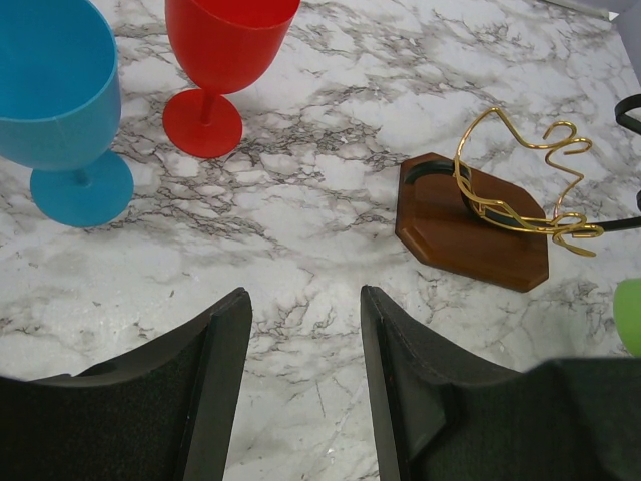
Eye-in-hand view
Question: camera to the point at [604, 196] distance pls
Answer in a sentence.
Answer: In camera coordinates, the point at [604, 196] has a depth of 0.584 m.

Question: The point at [280, 271] or the point at [219, 44], which one's closer? Answer in a sentence.
Answer: When the point at [219, 44] and the point at [280, 271] are compared by distance to the camera, the closer is the point at [219, 44].

Question: Is the point at [559, 276] set back farther from the camera than the point at [272, 291]?
Answer: yes

Question: How far does the point at [157, 284] lie from the point of view of this shot? Answer in a sentence.
Answer: From the lens, the point at [157, 284] is about 0.323 m away.

Question: Give me the depth of the point at [178, 311]. Answer in a sentence.
Answer: The distance from the camera to the point at [178, 311] comes out to 0.323 m.

Question: Could you tell me how far apart the point at [178, 311] and the point at [272, 291] really are? Answer in a sentence.
Answer: A straight line from the point at [178, 311] to the point at [272, 291] would be 0.082 m long.

